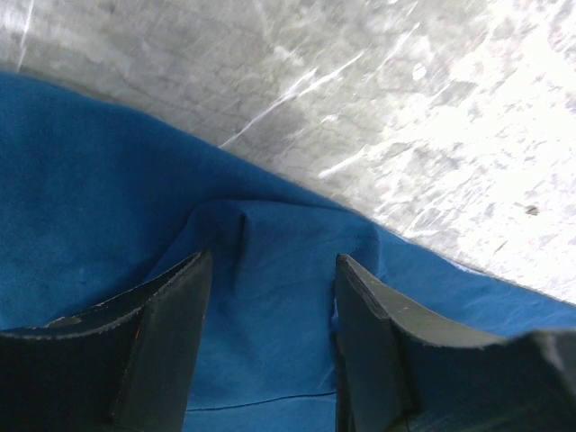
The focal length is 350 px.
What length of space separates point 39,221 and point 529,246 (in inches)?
13.61

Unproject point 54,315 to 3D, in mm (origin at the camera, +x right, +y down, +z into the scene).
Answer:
(-98, 41, 147)

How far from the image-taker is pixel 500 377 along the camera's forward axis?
1.59 inches

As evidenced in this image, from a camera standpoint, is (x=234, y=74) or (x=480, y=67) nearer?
(x=234, y=74)

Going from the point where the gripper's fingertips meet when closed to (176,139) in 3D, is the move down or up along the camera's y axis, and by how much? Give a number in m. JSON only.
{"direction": "up", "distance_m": 0.047}

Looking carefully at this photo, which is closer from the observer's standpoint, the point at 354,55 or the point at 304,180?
the point at 354,55

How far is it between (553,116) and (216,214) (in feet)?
0.714

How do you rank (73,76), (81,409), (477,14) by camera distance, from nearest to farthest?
1. (81,409)
2. (73,76)
3. (477,14)

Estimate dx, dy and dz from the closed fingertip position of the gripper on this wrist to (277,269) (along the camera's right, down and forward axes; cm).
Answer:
(0.1, 0.8, 2.8)

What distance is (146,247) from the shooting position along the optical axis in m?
0.147

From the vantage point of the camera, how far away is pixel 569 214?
29.7 cm

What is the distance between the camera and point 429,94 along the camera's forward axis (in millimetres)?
172

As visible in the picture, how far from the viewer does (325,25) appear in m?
0.135

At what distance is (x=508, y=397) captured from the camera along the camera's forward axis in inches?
1.55

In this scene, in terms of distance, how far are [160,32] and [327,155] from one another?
8.6 cm

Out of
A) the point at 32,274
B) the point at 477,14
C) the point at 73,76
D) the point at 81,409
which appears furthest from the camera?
the point at 477,14

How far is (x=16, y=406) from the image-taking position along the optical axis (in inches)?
1.94

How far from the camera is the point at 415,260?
0.234m

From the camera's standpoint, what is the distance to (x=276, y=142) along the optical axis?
154mm

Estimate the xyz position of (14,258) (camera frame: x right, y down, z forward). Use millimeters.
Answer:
(-99, 15, 127)

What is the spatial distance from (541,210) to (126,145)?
0.299 meters

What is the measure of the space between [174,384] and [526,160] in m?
0.249

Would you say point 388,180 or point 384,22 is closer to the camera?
point 384,22

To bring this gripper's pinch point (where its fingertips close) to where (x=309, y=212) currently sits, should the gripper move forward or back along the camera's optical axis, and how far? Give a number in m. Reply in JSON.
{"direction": "forward", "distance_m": 0.021}

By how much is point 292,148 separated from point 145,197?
66 mm

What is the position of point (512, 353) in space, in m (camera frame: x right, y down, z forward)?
(0.025, 0.015, 0.038)

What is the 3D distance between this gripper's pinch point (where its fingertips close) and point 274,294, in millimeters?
46
